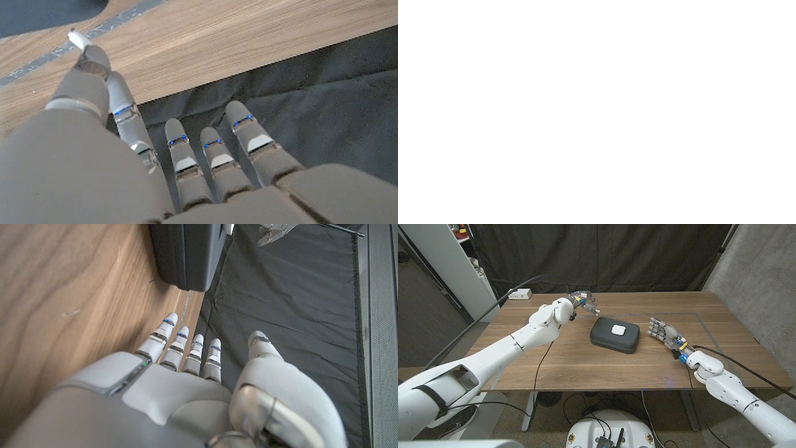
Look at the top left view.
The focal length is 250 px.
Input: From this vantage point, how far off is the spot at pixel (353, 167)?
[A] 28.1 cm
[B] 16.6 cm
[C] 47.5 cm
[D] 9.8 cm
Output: C
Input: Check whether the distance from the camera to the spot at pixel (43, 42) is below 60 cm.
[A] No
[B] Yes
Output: B
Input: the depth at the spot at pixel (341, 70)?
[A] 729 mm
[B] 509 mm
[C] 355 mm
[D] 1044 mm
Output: B
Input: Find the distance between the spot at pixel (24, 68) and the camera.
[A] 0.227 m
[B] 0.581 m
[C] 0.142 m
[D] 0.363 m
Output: D
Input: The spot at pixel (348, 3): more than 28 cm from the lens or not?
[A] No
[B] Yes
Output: B
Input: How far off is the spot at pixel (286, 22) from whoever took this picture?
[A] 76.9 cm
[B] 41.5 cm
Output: B
